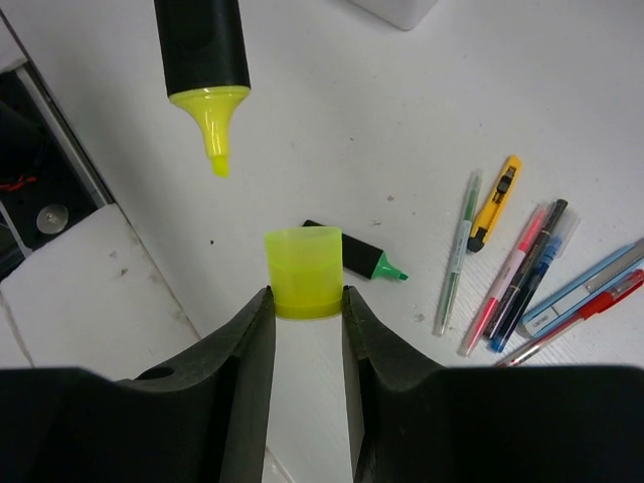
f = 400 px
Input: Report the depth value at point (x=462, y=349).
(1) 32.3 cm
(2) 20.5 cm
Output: 1
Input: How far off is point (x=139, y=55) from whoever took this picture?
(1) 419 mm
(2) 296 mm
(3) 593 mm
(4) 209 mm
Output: 1
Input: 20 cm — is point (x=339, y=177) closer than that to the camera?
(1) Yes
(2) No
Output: 2
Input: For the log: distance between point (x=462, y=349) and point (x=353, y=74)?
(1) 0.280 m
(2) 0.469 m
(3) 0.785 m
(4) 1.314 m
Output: 1
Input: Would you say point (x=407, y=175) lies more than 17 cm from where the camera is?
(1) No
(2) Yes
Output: 2
